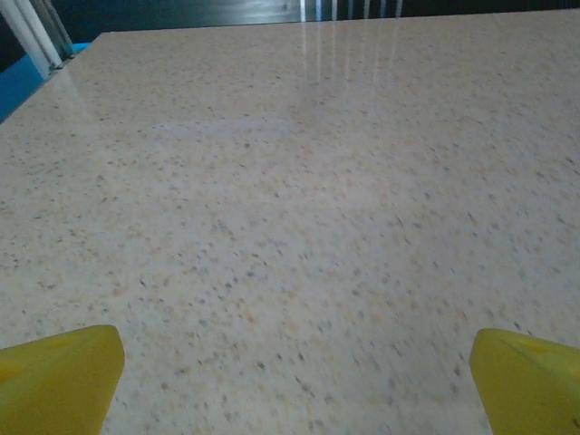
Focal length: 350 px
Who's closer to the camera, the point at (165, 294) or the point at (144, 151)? the point at (165, 294)
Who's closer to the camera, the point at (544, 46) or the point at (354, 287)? the point at (354, 287)
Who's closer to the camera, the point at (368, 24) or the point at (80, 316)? the point at (80, 316)
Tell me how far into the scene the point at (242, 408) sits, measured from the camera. 13.8 cm
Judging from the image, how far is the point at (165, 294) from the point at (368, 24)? 37.3 cm
